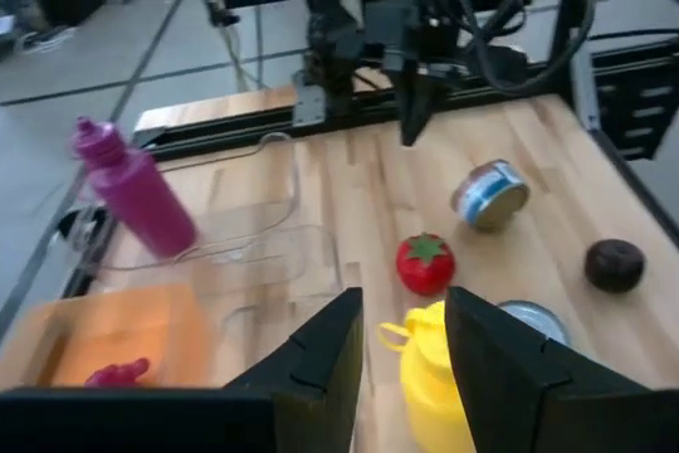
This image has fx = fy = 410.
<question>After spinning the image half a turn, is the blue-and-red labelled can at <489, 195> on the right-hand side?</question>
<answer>no</answer>
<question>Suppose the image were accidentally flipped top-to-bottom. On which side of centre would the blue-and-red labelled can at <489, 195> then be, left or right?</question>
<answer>right</answer>
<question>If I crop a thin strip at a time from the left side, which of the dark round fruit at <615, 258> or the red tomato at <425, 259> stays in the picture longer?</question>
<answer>the dark round fruit</answer>
